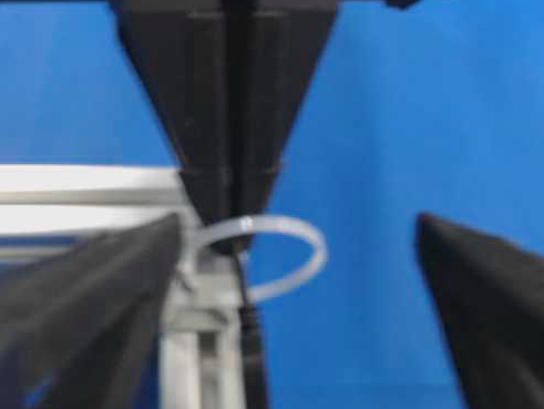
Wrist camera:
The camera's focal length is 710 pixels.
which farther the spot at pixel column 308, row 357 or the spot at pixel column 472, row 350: spot at pixel column 308, row 357
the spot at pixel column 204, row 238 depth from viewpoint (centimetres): 20
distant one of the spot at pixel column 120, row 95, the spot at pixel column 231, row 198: spot at pixel column 120, row 95
